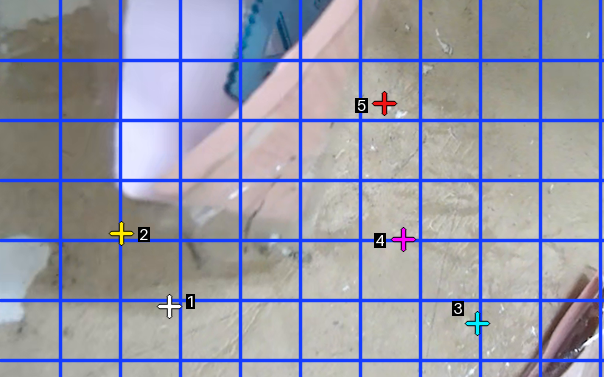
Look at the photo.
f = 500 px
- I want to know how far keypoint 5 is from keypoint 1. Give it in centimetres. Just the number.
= 9.3
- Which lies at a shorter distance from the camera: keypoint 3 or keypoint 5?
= keypoint 5
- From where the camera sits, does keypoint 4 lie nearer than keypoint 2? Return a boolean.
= false
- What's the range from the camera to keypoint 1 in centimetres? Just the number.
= 16.1
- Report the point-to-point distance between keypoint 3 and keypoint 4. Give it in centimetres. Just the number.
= 7.1
